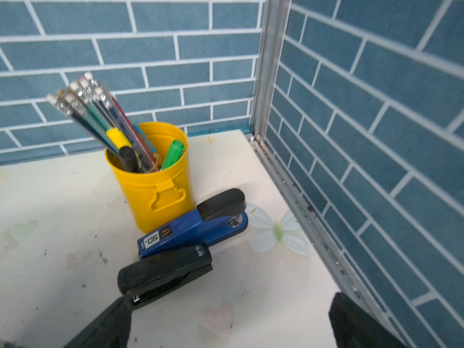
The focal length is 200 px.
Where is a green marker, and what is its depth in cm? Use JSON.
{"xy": [172, 152], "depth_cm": 21.6}
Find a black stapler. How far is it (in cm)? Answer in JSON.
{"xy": [164, 269], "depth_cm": 21.6}
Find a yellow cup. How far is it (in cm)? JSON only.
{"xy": [158, 190], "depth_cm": 21.8}
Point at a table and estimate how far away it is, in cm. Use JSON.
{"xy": [11, 219], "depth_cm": 30.3}
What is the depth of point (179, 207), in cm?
25.7
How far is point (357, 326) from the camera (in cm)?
7.4
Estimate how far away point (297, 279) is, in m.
0.265
